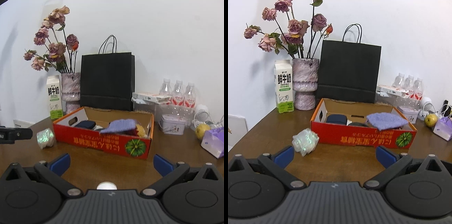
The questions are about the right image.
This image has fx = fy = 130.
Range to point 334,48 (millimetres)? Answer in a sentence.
Along the camera's viewing axis, point 334,48 is 490 mm out.
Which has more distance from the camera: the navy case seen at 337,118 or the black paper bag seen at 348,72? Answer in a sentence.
Comparing how far the black paper bag seen at 348,72 and the navy case seen at 337,118 are from the camera, the farther is the black paper bag.
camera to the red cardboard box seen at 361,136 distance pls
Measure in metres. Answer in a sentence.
Seen from the camera, the red cardboard box seen at 361,136 lies at a depth of 0.354 m.
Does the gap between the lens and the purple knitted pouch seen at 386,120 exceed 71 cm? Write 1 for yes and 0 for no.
0
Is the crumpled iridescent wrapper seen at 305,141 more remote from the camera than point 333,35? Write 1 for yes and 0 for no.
0
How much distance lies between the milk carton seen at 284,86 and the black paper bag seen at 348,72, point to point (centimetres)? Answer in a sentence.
The black paper bag seen at 348,72 lies at a distance from the milk carton seen at 284,86 of about 27.7 cm.
